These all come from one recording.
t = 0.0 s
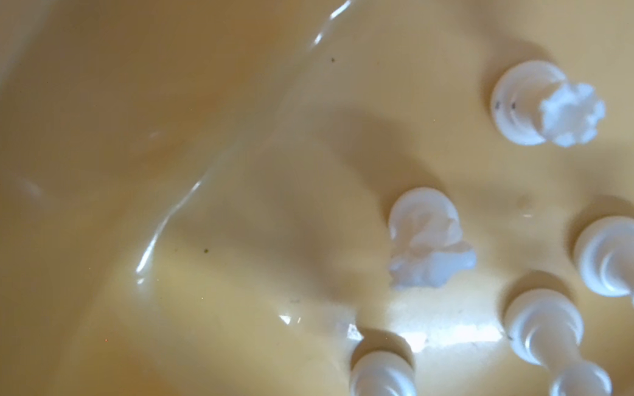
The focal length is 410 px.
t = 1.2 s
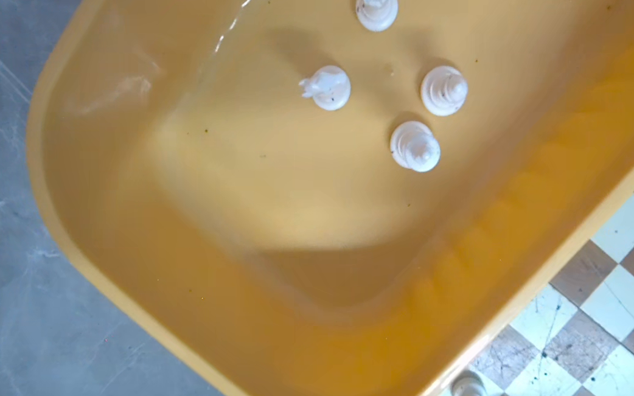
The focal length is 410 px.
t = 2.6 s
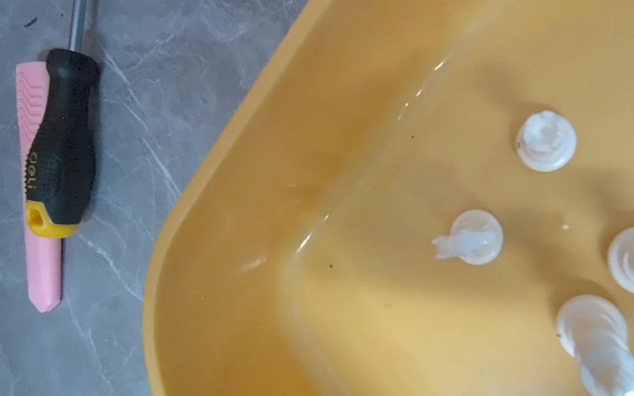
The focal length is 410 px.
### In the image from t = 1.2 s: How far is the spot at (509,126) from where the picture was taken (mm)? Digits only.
176

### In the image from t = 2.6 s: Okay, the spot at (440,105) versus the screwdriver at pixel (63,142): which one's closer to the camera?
spot at (440,105)

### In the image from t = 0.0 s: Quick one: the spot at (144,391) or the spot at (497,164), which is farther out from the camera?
spot at (144,391)

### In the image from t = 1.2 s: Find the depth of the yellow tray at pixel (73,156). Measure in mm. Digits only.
156

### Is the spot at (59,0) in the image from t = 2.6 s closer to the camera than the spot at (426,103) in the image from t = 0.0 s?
no

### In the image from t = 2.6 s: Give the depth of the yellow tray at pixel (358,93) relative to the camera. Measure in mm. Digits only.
139

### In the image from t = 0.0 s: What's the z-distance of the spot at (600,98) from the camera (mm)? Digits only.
92

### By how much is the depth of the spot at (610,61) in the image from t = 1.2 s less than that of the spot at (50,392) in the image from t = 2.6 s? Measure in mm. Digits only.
121

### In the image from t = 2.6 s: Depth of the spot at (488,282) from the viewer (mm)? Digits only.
141

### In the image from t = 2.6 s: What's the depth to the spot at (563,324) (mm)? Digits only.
123

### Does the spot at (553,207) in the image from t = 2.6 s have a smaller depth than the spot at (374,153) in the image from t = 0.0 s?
no

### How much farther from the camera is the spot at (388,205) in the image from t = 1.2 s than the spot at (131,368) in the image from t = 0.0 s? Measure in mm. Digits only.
67

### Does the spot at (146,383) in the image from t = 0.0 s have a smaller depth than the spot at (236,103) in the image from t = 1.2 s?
yes

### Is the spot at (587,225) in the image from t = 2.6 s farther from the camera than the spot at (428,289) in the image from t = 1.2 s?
no

